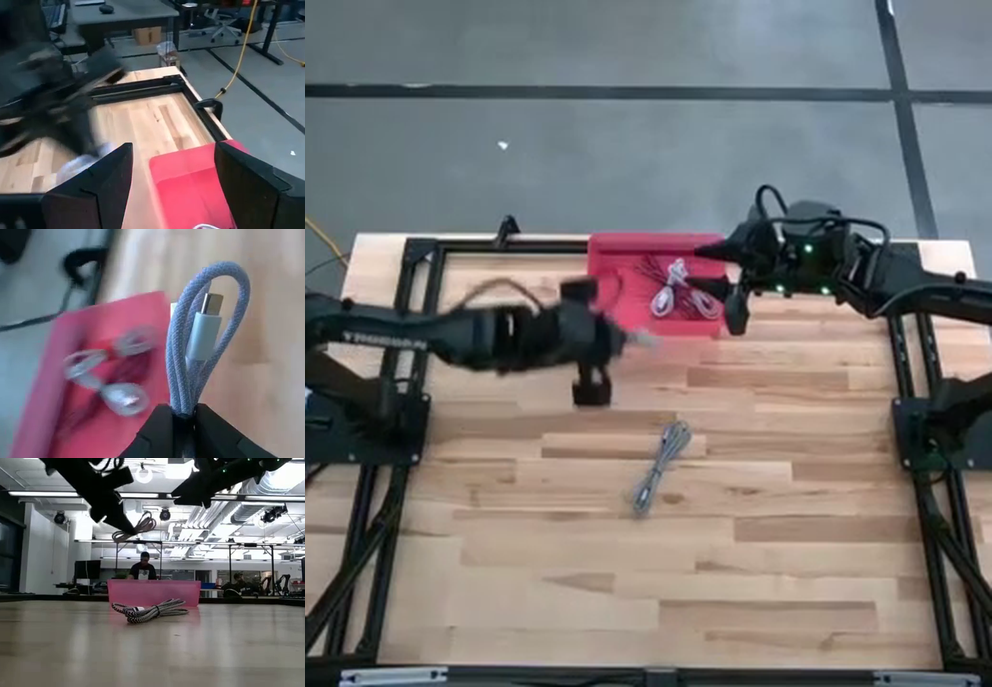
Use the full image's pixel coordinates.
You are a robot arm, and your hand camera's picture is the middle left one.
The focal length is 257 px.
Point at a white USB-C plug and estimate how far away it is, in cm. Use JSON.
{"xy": [205, 320], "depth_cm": 9.4}
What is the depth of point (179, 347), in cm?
9.1
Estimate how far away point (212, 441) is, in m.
0.077
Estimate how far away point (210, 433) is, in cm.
8.1
